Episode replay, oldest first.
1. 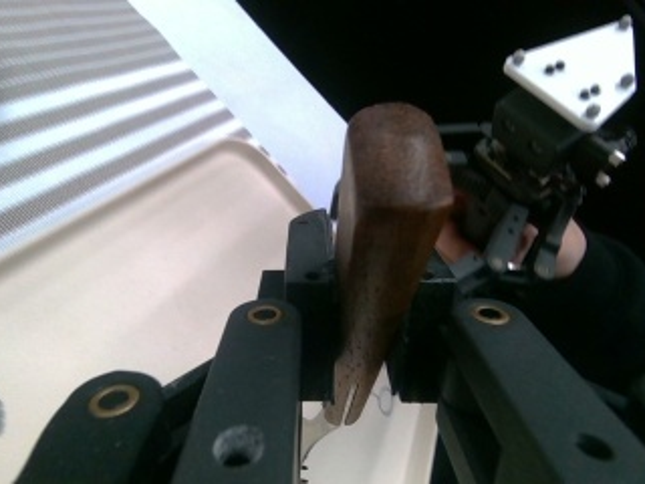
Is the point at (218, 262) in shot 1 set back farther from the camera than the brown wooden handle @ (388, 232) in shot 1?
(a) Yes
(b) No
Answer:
a
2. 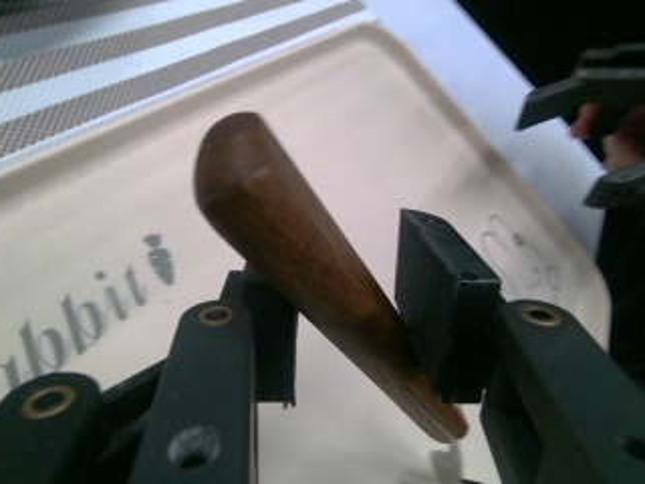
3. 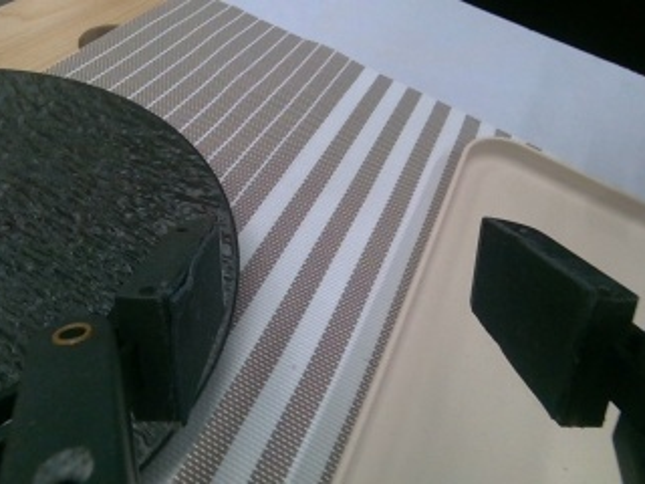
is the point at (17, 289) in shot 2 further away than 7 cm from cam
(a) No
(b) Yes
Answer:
b
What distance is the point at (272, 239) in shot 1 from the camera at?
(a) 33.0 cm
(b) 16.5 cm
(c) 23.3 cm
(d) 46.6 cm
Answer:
a
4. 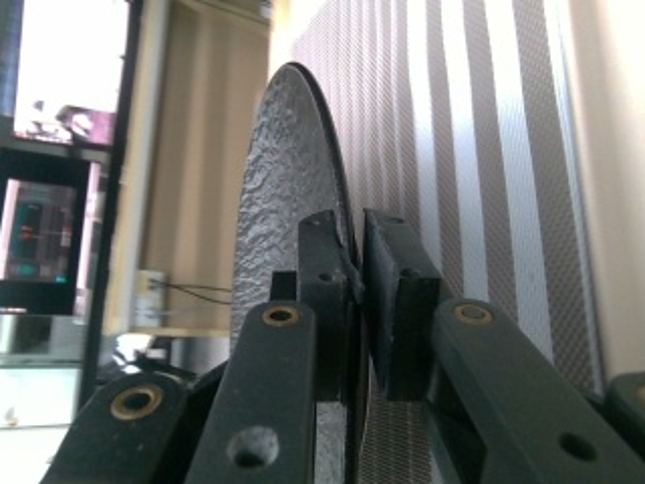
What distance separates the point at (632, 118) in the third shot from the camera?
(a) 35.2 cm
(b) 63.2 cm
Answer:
a
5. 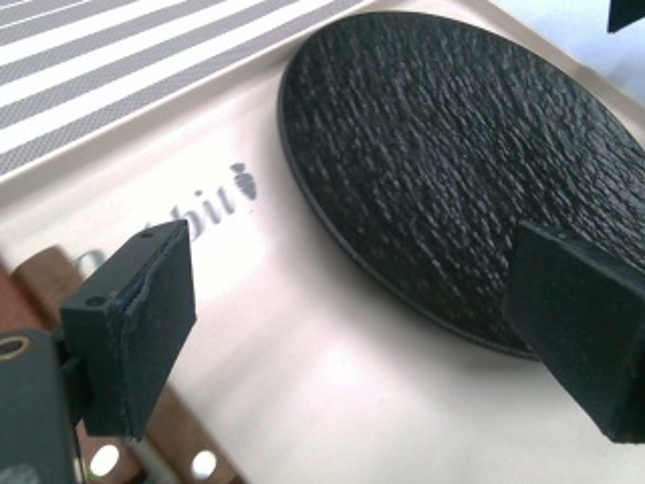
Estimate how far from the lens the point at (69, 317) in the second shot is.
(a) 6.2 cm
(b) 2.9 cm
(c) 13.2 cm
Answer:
c
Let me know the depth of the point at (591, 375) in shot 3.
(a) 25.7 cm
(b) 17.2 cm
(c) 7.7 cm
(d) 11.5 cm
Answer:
c
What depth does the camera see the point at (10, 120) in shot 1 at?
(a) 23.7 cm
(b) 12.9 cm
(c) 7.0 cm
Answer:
a
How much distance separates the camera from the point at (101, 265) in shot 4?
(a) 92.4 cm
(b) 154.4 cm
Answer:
a
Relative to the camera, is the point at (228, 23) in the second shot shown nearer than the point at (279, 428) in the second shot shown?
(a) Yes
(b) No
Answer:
b
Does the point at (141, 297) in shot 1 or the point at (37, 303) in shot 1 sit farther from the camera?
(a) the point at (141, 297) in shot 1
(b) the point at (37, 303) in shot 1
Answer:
a
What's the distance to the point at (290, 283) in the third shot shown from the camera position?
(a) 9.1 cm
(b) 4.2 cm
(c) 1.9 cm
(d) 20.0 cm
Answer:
d
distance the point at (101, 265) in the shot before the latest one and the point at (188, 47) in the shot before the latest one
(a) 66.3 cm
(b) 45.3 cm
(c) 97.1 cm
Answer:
c
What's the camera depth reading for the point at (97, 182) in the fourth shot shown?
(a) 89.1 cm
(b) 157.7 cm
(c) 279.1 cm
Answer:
b
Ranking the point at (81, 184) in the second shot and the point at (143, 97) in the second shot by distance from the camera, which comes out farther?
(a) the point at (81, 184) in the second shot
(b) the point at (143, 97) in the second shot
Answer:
b
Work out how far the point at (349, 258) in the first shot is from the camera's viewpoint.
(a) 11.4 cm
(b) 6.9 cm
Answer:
b
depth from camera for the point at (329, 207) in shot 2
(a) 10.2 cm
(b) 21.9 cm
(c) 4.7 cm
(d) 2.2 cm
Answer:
b
